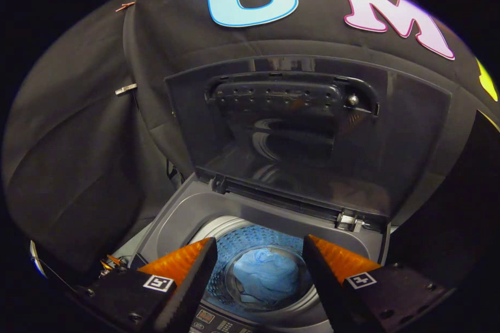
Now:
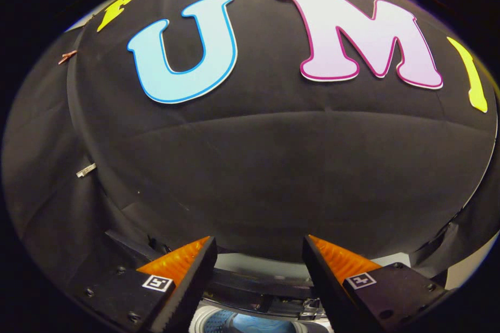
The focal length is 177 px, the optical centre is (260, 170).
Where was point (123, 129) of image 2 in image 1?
[179, 49]
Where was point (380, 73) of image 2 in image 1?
[403, 35]
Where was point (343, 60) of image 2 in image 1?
[375, 21]
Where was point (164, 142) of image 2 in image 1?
[220, 57]
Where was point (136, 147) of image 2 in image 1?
[188, 63]
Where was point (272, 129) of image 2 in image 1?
[320, 53]
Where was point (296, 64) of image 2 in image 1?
[341, 16]
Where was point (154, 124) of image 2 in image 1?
[214, 43]
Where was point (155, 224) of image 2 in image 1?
[181, 148]
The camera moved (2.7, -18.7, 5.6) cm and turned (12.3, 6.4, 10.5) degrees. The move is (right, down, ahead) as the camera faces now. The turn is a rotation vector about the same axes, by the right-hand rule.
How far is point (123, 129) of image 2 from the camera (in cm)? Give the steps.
Same point in image 1: (179, 49)
Lens distortion: too large to triangulate
Estimated depth ~ 44.7 cm
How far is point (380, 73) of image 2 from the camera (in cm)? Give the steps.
Same point in image 1: (403, 35)
Lens distortion: too large to triangulate
Estimated depth ~ 23.9 cm
